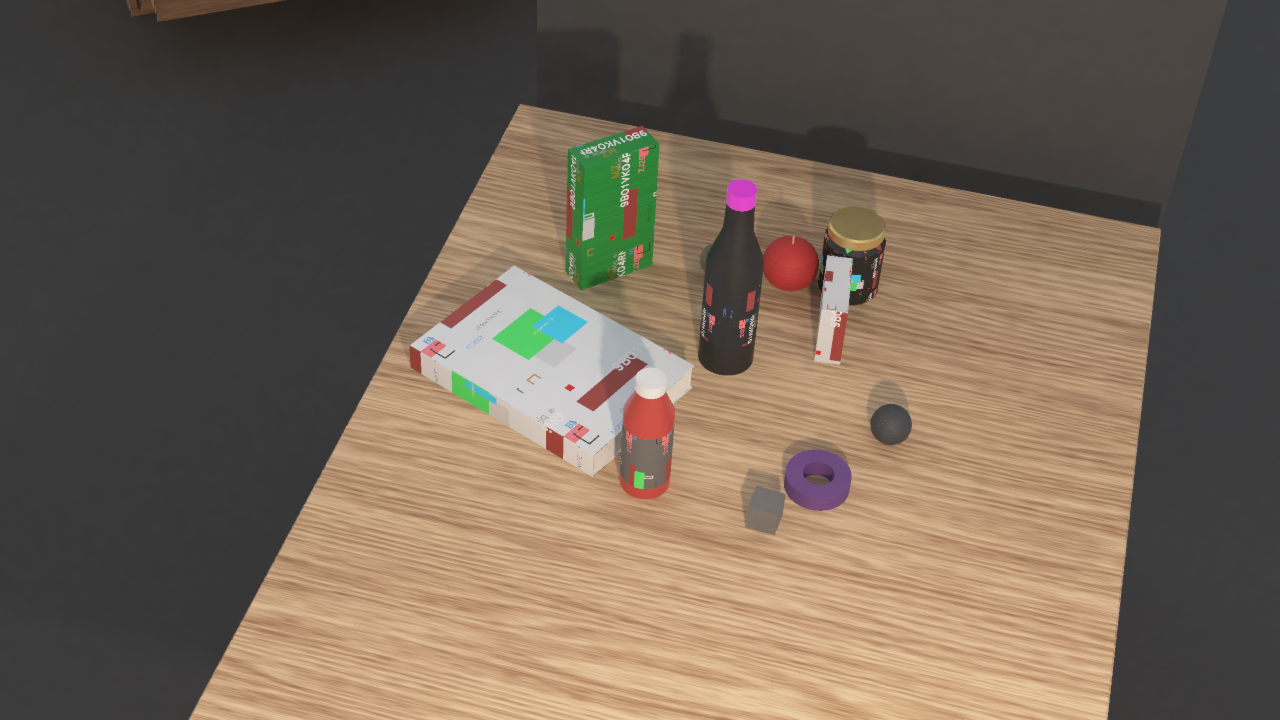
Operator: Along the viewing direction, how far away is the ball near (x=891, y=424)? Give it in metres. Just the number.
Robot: 1.96
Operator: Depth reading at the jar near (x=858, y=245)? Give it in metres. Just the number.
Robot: 2.08
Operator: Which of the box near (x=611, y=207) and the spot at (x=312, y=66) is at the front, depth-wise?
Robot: box near (x=611, y=207)
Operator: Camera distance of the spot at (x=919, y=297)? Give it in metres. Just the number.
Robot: 2.16
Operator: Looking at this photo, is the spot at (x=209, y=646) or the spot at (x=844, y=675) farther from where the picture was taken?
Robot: spot at (x=209, y=646)
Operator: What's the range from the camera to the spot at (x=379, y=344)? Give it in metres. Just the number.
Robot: 2.99
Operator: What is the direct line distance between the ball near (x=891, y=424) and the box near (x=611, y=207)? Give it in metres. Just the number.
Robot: 0.39
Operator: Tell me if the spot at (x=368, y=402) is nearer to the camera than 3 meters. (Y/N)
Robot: Y
